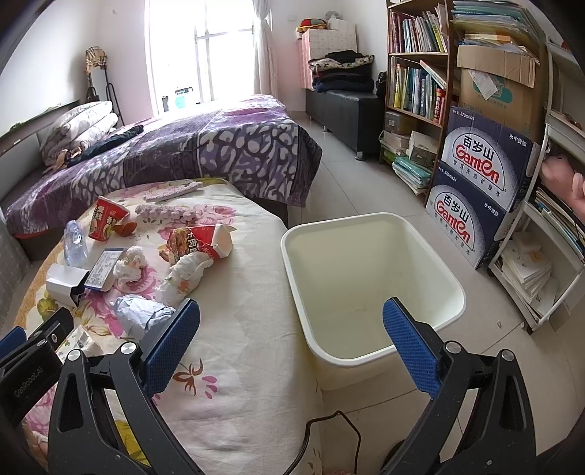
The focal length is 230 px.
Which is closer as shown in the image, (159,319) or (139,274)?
(159,319)

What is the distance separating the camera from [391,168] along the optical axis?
1194mm

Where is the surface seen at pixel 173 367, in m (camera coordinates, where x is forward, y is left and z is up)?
(0.070, 0.048, -0.052)

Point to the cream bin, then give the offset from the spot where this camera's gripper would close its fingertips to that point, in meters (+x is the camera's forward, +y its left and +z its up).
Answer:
(347, 256), offset (0.273, -0.100, 0.005)

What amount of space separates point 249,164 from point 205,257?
368 millimetres

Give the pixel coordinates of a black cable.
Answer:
[328, 417]

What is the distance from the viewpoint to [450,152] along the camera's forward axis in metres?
0.643

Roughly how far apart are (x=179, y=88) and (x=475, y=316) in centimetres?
317.7

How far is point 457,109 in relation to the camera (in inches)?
21.03

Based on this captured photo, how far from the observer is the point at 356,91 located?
141.6cm

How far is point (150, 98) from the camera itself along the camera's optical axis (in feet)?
6.181

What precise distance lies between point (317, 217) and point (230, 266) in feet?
1.891

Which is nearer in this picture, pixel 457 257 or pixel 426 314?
pixel 426 314

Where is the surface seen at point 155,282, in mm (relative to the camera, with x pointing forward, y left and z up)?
(277, 197, -63)

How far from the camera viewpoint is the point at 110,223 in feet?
1.146

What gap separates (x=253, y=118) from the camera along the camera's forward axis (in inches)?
25.36

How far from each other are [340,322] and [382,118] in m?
1.129

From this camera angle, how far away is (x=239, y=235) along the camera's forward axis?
349 millimetres

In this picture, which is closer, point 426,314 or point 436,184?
point 426,314
